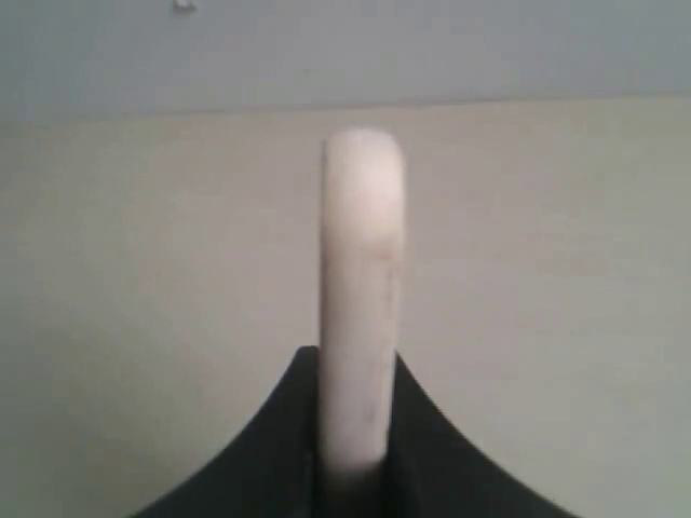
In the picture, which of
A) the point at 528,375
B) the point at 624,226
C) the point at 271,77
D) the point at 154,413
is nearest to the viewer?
the point at 528,375

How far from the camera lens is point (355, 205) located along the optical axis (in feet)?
0.23

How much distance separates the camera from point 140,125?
60.5 centimetres

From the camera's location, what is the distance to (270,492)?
0.07m

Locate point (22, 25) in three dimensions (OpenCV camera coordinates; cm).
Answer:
(-32.7, -21.7, 54.6)

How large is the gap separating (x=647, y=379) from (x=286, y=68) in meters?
0.36

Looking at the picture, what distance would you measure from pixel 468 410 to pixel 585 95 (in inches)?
9.96

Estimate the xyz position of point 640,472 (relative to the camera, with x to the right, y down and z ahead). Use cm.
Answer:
(14.0, 11.0, 25.4)

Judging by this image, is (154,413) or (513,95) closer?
(154,413)

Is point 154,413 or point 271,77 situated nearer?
point 154,413

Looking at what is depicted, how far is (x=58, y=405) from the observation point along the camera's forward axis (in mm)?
411

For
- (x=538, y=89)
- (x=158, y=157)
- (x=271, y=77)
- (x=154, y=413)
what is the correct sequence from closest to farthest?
(x=154, y=413), (x=538, y=89), (x=271, y=77), (x=158, y=157)

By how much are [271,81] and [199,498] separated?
1.542 ft

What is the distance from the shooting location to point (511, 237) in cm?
35.2

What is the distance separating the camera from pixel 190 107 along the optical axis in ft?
1.88

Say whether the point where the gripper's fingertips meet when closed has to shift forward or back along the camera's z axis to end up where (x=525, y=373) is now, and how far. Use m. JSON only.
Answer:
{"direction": "forward", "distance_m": 0.178}

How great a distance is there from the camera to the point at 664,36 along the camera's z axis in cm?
34.3

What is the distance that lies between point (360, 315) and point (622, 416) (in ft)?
0.83

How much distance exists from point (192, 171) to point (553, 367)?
14.65 inches

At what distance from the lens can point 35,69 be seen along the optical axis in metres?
0.61

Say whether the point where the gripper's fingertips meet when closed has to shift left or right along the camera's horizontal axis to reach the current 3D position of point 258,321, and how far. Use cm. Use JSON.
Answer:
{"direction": "left", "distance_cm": 6.3}

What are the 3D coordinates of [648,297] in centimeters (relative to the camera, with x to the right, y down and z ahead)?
(17.0, 3.3, 29.9)

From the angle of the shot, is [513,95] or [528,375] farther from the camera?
[513,95]

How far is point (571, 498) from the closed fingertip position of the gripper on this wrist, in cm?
19.7

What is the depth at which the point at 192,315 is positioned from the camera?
413mm

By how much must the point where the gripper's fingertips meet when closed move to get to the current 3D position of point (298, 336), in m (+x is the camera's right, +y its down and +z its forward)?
(-0.033, 0.034, 0.247)

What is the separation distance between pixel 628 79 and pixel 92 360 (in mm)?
453
